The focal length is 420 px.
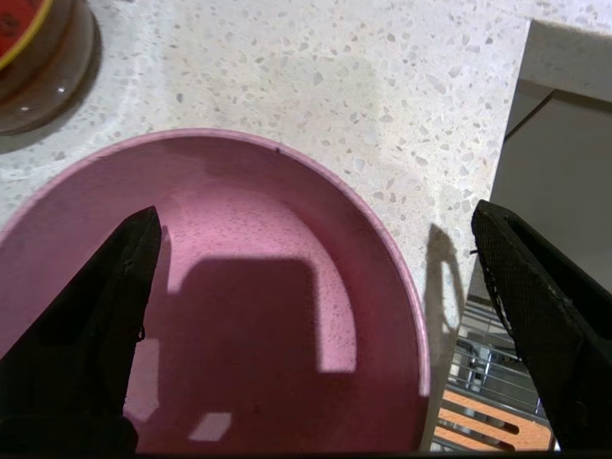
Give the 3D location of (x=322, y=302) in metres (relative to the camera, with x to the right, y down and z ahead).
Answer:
(0.006, 0.028, 0.159)

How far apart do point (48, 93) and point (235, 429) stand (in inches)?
6.07

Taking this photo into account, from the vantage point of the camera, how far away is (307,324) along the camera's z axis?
158 mm

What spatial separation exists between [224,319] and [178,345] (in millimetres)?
20

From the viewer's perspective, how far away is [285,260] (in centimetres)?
16.0

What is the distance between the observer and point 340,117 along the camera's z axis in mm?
184

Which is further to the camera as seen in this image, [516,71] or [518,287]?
[516,71]

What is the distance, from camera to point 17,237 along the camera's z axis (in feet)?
0.384

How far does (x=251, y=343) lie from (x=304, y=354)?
21mm

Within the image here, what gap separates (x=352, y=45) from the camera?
0.633ft

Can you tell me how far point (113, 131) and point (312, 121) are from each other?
0.090 metres

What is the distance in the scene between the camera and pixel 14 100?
15.7 cm

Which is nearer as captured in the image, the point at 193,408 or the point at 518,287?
the point at 518,287

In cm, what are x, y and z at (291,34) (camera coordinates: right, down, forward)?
(-0.7, -9.1, 19.5)

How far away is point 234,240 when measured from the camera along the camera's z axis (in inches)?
6.29

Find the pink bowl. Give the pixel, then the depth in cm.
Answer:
(259, 268), 16.0 cm

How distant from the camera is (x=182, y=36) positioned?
19.4cm
